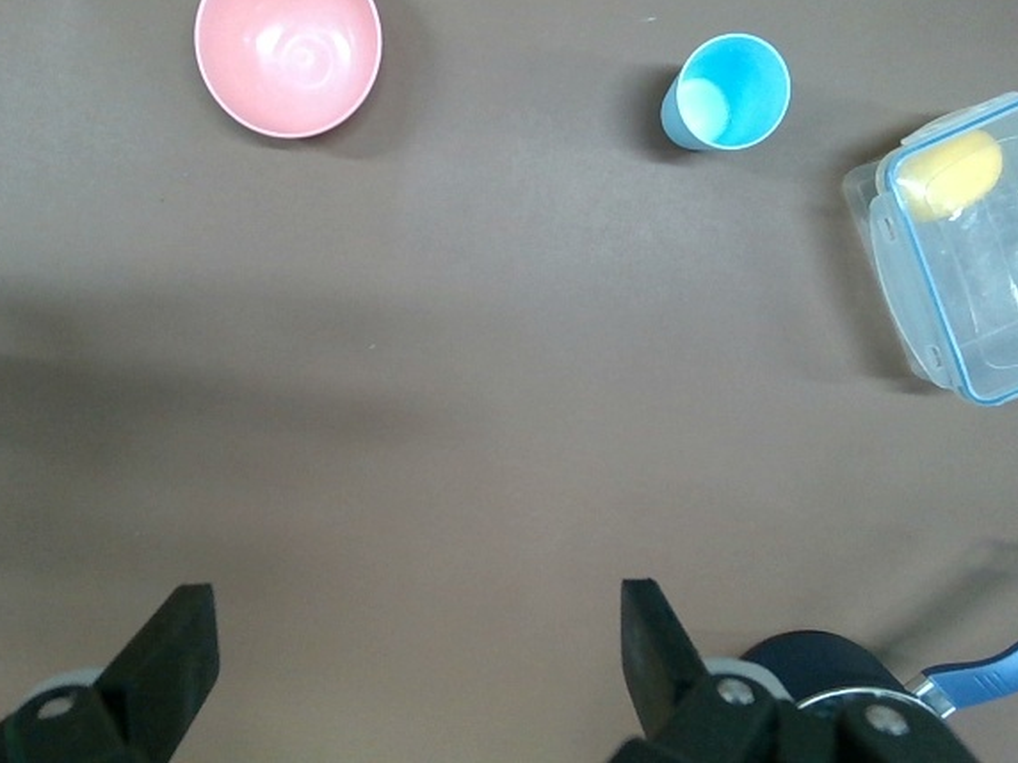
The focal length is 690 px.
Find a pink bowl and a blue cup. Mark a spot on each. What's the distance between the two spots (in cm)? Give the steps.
Pink bowl: at (287, 29), depth ≈ 53.1 cm
Blue cup: at (730, 95), depth ≈ 53.4 cm
Offset across the image ≈ 34.8 cm
Depth offset = 53.4 − 53.1 = 0.3 cm
Distance = √(offset across the image² + depth offset²) = √(34.8² + 0.3²) = 34.8 cm
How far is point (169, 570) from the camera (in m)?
0.612
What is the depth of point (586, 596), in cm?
61.1
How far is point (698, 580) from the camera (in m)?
0.607
